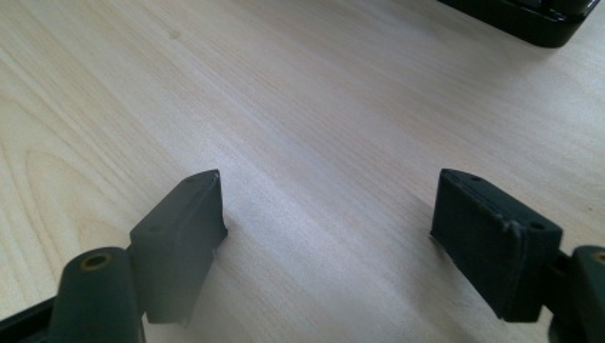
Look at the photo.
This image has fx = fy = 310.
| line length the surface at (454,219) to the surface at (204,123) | 98 millimeters |
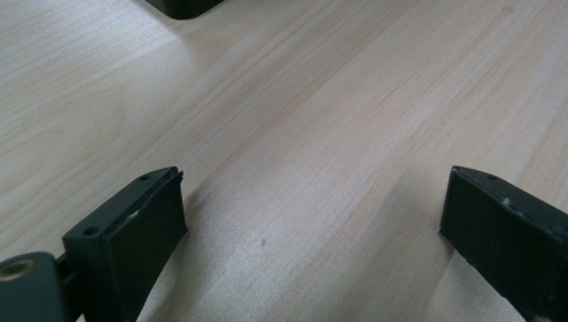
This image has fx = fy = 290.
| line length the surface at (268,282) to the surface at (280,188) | 32 millimeters |
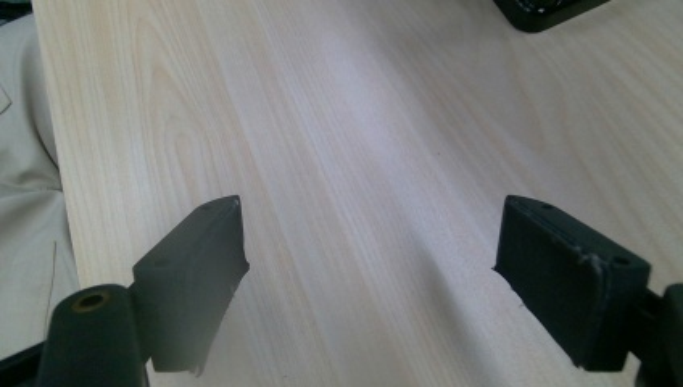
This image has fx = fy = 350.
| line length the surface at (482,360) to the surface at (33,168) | 398 millimeters |
